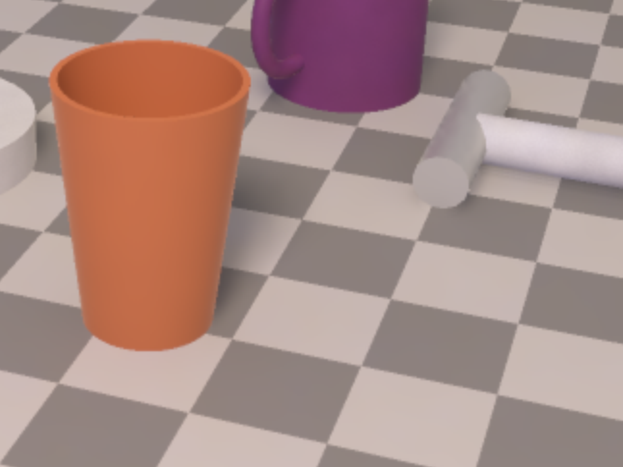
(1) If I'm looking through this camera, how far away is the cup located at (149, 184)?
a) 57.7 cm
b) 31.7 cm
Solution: a) 57.7 cm
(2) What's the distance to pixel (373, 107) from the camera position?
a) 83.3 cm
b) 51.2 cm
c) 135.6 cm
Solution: a) 83.3 cm
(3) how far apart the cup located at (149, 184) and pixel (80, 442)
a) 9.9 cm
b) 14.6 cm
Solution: a) 9.9 cm
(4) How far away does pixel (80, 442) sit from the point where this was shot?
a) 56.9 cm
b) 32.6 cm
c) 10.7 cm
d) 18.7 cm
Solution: a) 56.9 cm
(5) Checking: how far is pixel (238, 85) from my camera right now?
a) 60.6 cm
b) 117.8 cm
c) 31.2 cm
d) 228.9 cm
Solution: a) 60.6 cm
